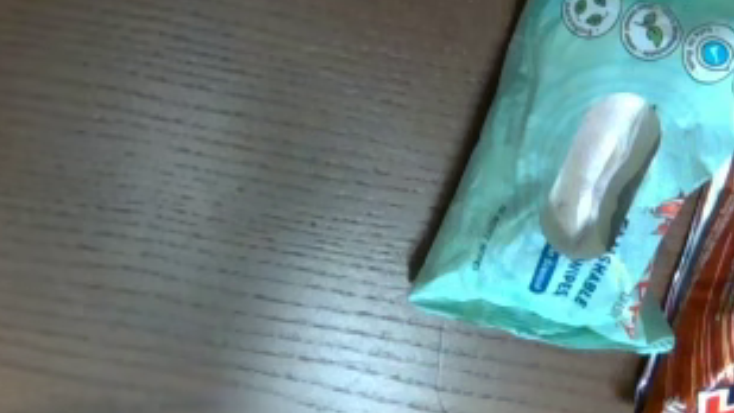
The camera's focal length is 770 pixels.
(1) Work out how far the surface at 222,276 is from the camera's viewpoint. No need to be exact.
Solution: 25 cm
(2) depth from camera for the surface at 540,41
No need to be exact.
Solution: 19 cm
(3) depth from camera for the surface at 535,300
No need to be exact.
Solution: 21 cm
(4) Does the surface at 41,107 fall at a range of less than 30 cm from the camera? (yes/no)
Solution: yes
(5) How far into the scene is the surface at 386,84, counting from the camera? No need to be exact.
Solution: 22 cm
(6) Using depth, how far is the surface at 535,300 from the surface at 241,316? No need to be exact.
Solution: 10 cm
(7) Is the surface at 241,316 more than 57 cm from where the picture was taken? (yes/no)
Solution: no
(8) How far off is the surface at 41,107 from the surface at 222,276? No need to be exact.
Solution: 7 cm
